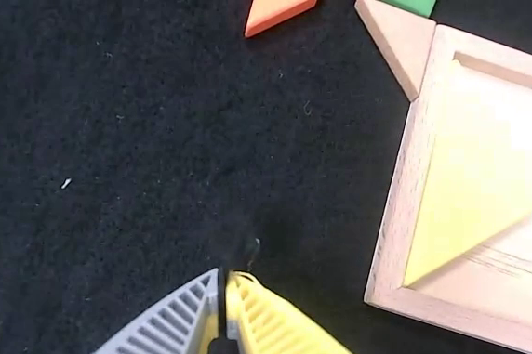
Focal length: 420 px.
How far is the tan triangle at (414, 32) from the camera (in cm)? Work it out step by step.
True size ≈ 2.7 cm
Opposite edges: (381, 52), (434, 21)
Size in pixels = √((434 - 381)² + (52 - 21)²) = 61 px
Distance from the camera = focal length × true size / size in pixels = 420 × 2.7 / 61 = 18.6 cm
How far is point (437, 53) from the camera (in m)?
0.176
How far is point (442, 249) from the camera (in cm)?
16.3
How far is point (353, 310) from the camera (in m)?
0.159
